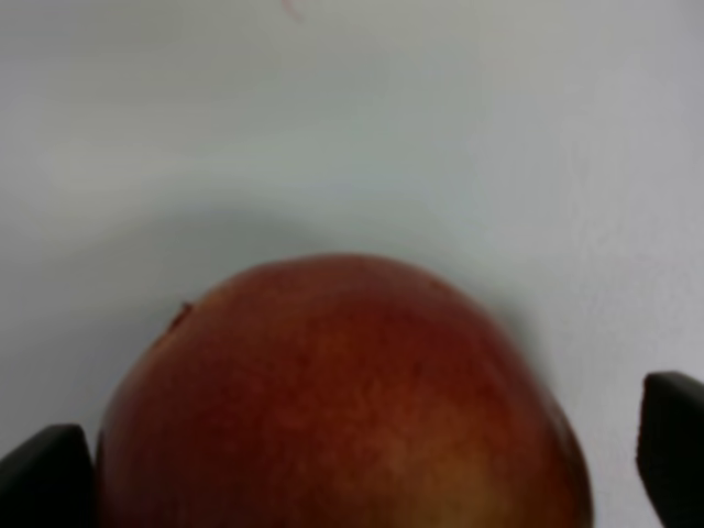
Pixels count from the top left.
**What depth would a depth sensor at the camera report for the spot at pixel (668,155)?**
around 116 mm

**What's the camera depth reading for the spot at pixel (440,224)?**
around 115 mm

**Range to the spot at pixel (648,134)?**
around 115 mm

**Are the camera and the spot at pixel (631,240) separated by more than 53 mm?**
yes

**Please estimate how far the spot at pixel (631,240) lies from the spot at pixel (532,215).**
around 18 mm

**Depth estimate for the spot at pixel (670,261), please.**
around 116 mm

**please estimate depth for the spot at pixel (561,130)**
around 115 mm

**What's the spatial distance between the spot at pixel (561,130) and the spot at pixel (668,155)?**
around 19 mm

